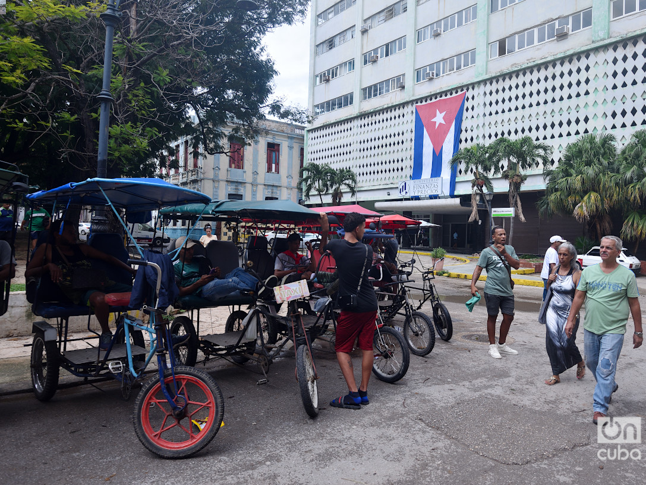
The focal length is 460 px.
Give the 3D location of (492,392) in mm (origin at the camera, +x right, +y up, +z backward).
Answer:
(1981, -1746, -5408)

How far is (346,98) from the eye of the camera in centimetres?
4402

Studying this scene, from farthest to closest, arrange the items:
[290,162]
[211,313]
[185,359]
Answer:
[290,162]
[211,313]
[185,359]

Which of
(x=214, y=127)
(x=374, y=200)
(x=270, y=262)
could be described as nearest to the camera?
(x=270, y=262)

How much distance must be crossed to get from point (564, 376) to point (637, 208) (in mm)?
19782

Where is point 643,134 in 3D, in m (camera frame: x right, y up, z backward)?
(15.14, 5.10, -21.87)

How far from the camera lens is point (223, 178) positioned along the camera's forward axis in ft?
146

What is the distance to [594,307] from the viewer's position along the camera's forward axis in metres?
4.72

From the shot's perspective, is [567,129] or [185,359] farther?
[567,129]

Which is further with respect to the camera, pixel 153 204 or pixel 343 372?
pixel 153 204

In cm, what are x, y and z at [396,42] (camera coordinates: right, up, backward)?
(615, 1680, -3907)

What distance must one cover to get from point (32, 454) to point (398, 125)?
123ft

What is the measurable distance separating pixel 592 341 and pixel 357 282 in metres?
2.49

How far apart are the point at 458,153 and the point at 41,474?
97.2 feet

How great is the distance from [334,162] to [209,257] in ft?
129

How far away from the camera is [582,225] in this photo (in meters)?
28.0

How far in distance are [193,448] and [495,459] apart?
2425 mm

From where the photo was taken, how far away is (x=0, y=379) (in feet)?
18.5

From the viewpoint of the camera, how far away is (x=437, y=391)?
5.44 meters

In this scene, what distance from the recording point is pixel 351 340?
190 inches

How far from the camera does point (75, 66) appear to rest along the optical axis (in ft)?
40.5

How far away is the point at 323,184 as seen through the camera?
137ft

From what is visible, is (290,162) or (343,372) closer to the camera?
(343,372)
